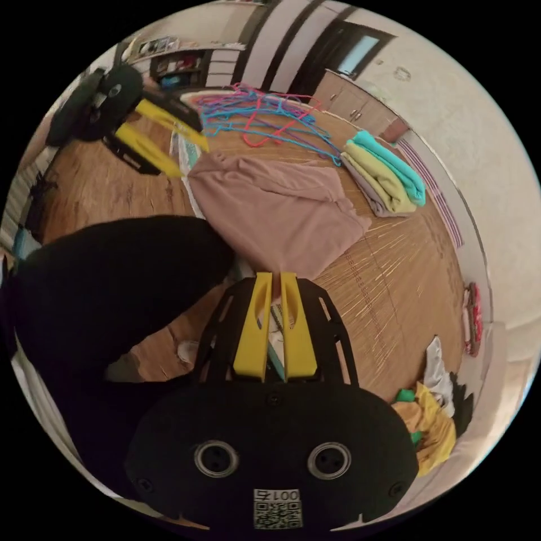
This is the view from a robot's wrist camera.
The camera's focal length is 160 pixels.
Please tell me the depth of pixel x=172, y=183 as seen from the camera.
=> 77cm.
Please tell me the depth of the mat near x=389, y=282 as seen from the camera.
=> 32cm.
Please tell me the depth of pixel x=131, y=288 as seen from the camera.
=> 13cm.
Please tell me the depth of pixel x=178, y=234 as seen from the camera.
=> 17cm.
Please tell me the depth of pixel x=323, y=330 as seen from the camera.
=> 7cm.
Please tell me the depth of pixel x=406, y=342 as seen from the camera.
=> 30cm.
